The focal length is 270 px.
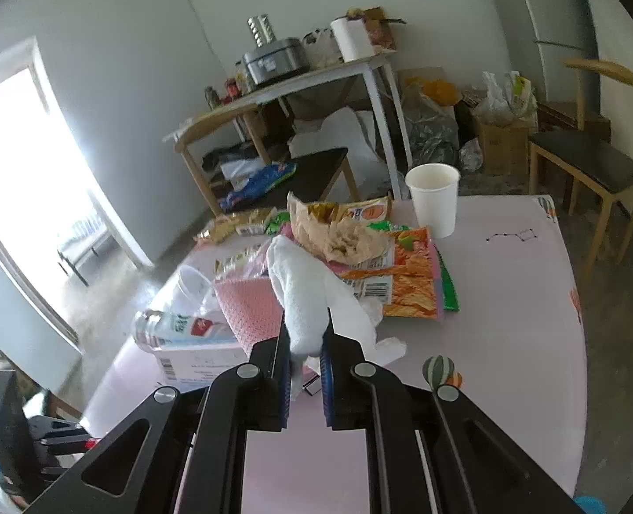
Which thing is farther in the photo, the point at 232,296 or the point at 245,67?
the point at 245,67

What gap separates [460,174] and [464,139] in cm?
24.4

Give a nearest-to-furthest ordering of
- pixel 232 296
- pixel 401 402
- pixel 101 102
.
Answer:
pixel 401 402
pixel 232 296
pixel 101 102

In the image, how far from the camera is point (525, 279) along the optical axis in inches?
9.55

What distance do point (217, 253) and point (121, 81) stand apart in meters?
1.877

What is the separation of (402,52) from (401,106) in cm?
80.5

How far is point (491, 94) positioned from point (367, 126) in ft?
2.601

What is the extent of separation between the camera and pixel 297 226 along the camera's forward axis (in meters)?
0.323

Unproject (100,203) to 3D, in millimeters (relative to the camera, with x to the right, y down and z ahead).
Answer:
(-1508, -376, 1417)

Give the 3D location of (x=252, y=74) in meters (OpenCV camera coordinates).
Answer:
(-0.283, -0.841, 1.008)

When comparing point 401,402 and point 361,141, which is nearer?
point 401,402

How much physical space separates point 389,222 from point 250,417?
335mm

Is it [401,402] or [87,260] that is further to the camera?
[87,260]

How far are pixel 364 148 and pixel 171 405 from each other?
5.363 feet

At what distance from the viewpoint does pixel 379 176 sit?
147.5 cm

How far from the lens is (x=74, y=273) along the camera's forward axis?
80.21 inches

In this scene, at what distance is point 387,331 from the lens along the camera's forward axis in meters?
0.265

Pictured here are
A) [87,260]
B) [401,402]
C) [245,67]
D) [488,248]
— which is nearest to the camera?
[401,402]

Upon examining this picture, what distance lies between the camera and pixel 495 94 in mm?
949

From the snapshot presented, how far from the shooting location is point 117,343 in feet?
4.010

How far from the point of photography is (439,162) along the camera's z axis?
4.387 feet

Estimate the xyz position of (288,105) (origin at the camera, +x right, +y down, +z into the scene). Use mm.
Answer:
(-232, -1298, 2042)

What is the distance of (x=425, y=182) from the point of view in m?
0.335
